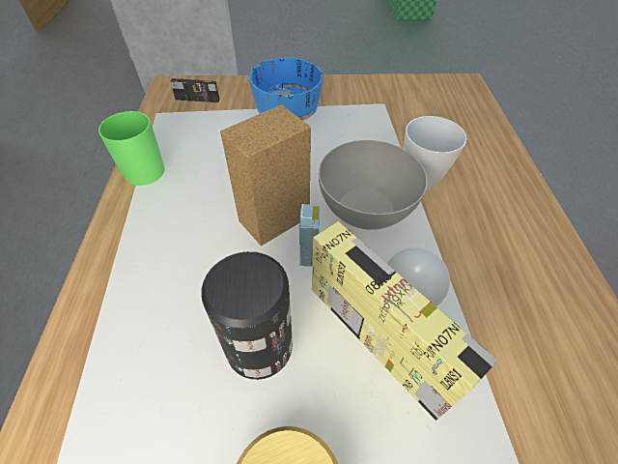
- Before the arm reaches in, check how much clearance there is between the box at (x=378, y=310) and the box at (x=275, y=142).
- approximately 3.3 in
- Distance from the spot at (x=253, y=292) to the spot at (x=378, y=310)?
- approximately 4.3 in
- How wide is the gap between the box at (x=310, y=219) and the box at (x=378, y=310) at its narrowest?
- approximately 0.8 in
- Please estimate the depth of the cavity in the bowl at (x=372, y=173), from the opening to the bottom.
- approximately 2.3 in
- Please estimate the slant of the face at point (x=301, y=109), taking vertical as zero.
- approximately 9 degrees
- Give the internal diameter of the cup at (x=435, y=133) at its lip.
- approximately 2.9 in
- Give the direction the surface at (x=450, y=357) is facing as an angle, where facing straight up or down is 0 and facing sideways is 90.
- approximately 1 degree
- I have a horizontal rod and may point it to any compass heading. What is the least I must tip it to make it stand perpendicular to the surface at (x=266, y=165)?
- approximately 0 degrees
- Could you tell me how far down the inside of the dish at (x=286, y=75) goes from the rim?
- approximately 1.9 in
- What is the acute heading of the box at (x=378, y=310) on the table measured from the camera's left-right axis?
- approximately 50 degrees
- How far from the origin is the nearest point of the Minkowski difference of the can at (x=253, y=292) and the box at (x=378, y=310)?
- approximately 1.9 in
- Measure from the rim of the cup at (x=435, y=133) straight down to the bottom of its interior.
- approximately 2.8 in
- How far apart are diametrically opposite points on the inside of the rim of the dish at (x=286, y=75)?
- approximately 4.4 in
